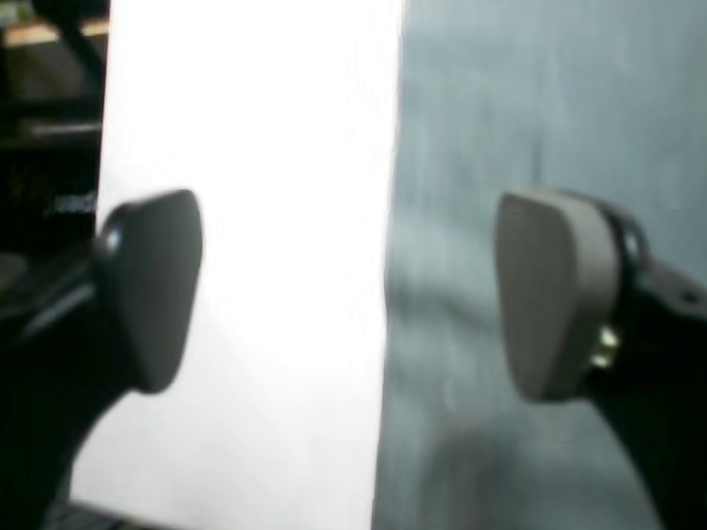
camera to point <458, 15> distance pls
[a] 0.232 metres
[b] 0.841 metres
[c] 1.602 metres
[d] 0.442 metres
a
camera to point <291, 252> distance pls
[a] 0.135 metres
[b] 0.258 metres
b
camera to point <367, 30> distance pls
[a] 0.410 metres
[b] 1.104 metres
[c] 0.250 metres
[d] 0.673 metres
c
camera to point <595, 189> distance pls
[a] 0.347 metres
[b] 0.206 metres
b
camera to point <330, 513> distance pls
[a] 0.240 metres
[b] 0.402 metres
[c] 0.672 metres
a
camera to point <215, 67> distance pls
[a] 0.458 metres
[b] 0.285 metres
b
